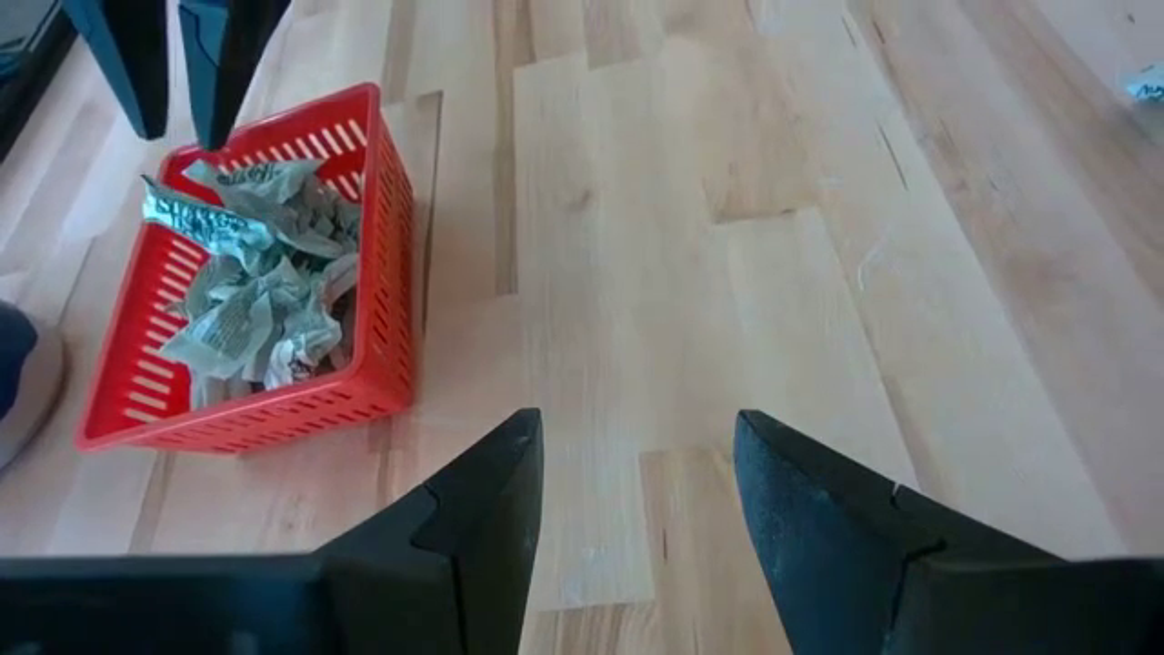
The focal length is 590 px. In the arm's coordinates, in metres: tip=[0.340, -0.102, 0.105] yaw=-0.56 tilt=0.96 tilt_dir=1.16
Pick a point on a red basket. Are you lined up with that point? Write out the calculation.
Red basket: pixel (231, 424)
Where the gripper would land if it went straight down: (679, 560)
Error right in the picture ~ -0.152 m
Error up in the picture ~ 0.044 m
Picture right, in the arm's axes = (cos(yaw), sin(yaw)) = (cos(-0.56), sin(-0.56)) = (0.847, -0.531)
Picture up, in the arm's axes = (-sin(yaw), cos(yaw)) = (0.531, 0.847)
Move = error right * picture right + error up * picture up = -0.152 * (0.847, -0.531) + 0.044 * (0.531, 0.847) = (-0.105, 0.118) m
Goal = tip + move = (0.340, -0.102) + (-0.105, 0.118) = (0.235, 0.016) m
Distance to move = sqrt((-0.105)**2 + 0.118**2) = 0.158 m
Lined up (within 0.02 m)? 0.158 >= 0.02, so no
